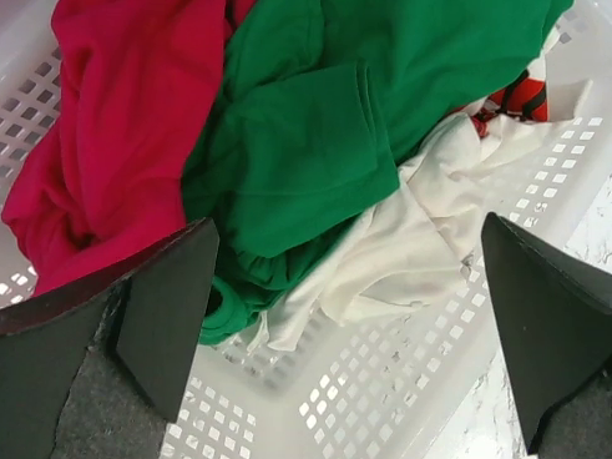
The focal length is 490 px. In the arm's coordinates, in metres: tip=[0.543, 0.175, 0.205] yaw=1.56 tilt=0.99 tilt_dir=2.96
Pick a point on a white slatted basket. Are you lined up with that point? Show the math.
White slatted basket: pixel (470, 354)
Where the gripper would land if lowered straight down: (304, 224)
Error right in the picture ≈ 0.085 m
Error up in the picture ≈ -0.067 m
Picture right, in the arm's axes = (cos(yaw), sin(yaw)) = (cos(1.56), sin(1.56)) = (0.011, 1.000)
Picture up, in the arm's axes = (-sin(yaw), cos(yaw)) = (-1.000, 0.011)
Move = error right × picture right + error up × picture up = 0.085 × (0.011, 1.000) + (-0.067) × (-1.000, 0.011) = (0.068, 0.084) m
Goal = tip + move = (0.543, 0.175) + (0.068, 0.084) = (0.611, 0.259) m
Length of the move = √(0.068² + 0.084²) = 0.108 m
Lined up (within 0.02 m)? 0.108 ≥ 0.02, so no
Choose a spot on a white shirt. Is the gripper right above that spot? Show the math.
White shirt: pixel (408, 231)
Where the gripper would land if lowered straight down: (304, 224)
Error right in the picture ≈ 0.055 m
Error up in the picture ≈ -0.004 m
Picture right, in the arm's axes = (cos(yaw), sin(yaw)) = (cos(1.56), sin(1.56)) = (0.011, 1.000)
Picture up, in the arm's axes = (-sin(yaw), cos(yaw)) = (-1.000, 0.011)
Move = error right × picture right + error up × picture up = 0.055 × (0.011, 1.000) + (-0.004) × (-1.000, 0.011) = (0.005, 0.055) m
Goal = tip + move = (0.543, 0.175) + (0.005, 0.055) = (0.548, 0.230) m
Length of the move = √(0.005² + 0.055²) = 0.055 m
Lined up (within 0.02 m)? 0.055 ≥ 0.02, so no
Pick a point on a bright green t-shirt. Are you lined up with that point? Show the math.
Bright green t-shirt: pixel (383, 55)
Where the gripper would land if lowered straight down: (304, 224)
Error right in the picture ≈ 0.029 m
Error up in the picture ≈ 0.074 m
Picture right, in the arm's axes = (cos(yaw), sin(yaw)) = (cos(1.56), sin(1.56)) = (0.011, 1.000)
Picture up, in the arm's axes = (-sin(yaw), cos(yaw)) = (-1.000, 0.011)
Move = error right × picture right + error up × picture up = 0.029 × (0.011, 1.000) + 0.074 × (-1.000, 0.011) = (-0.074, 0.030) m
Goal = tip + move = (0.543, 0.175) + (-0.074, 0.030) = (0.469, 0.205) m
Length of the move = √((-0.074)² + 0.030²) = 0.080 m
Lined up (within 0.02 m)? 0.080 ≥ 0.02, so no
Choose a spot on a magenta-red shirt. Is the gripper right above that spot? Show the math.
Magenta-red shirt: pixel (120, 80)
Where the gripper would land if lowered straight down: (304, 224)
Error right in the picture ≈ -0.080 m
Error up in the picture ≈ 0.061 m
Picture right, in the arm's axes = (cos(yaw), sin(yaw)) = (cos(1.56), sin(1.56)) = (0.011, 1.000)
Picture up, in the arm's axes = (-sin(yaw), cos(yaw)) = (-1.000, 0.011)
Move = error right × picture right + error up × picture up = -0.080 × (0.011, 1.000) + 0.061 × (-1.000, 0.011) = (-0.062, -0.079) m
Goal = tip + move = (0.543, 0.175) + (-0.062, -0.079) = (0.481, 0.096) m
Length of the move = √((-0.062)² + (-0.079)²) = 0.100 m
Lined up (within 0.02 m)? 0.100 ≥ 0.02, so no
